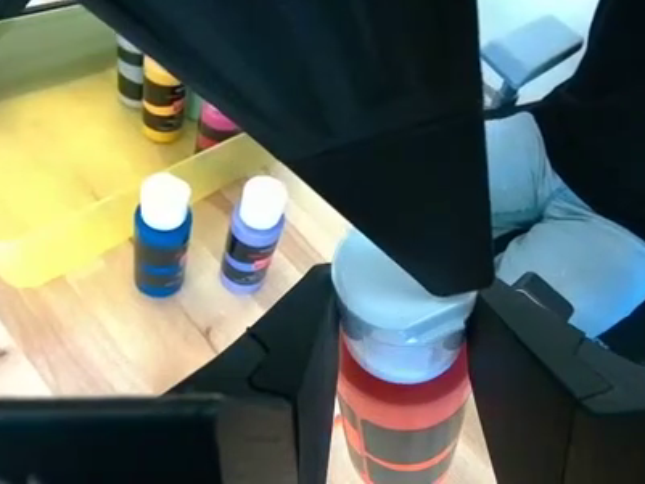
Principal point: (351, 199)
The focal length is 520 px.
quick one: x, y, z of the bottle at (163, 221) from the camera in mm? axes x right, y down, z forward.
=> (-110, 13, 304)
